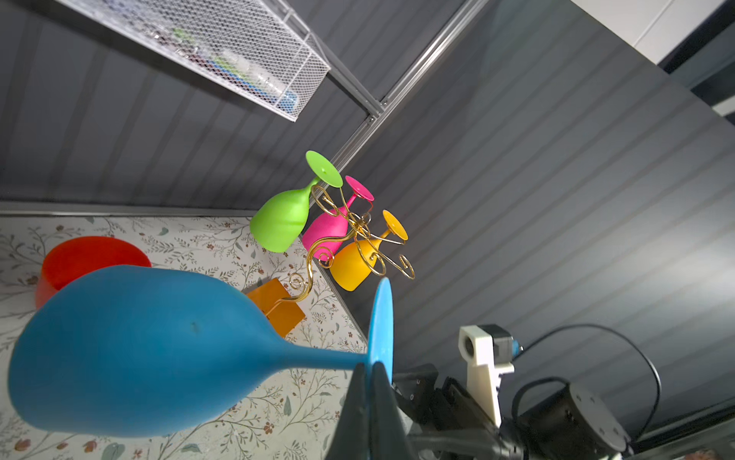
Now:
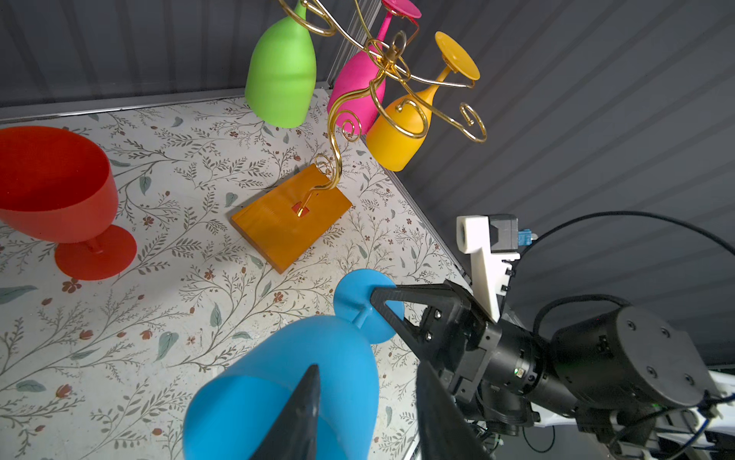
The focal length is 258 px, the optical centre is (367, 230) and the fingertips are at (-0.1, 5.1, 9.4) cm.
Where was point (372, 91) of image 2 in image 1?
[347, 239]
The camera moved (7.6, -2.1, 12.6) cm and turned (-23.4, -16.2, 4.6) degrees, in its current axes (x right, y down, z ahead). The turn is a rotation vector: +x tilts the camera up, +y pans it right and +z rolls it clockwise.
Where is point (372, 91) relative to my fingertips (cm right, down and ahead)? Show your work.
Match in image 1: (347, 239)
Lens distortion: small
Without the rotation = (347, 239) rotated by (23.4, 16.2, -4.6) degrees = (419, 126)
Disparity in x = 419 − 372 = 47 px
Pixels from centre = 419 − 367 = 52 px
Depth = (focal length × move right − pixels from centre × move ahead) / disparity = (258 × 7.6 − 52 × 12.6) / 47 = (1960.8 − 655.2) / 47 = 1305.6 / 47 = 27.8 cm
Right of the camera ≈ 0.5 cm
Down from the camera ≈ -14.0 cm
From the fingertips = (right, down, depth) − fingertips = (0.5, -14.0, 27.8) − (-0.1, 5.1, 9.4) = (0.6, -19.1, 18.4) cm
Would the fingertips close on that exact spot? no
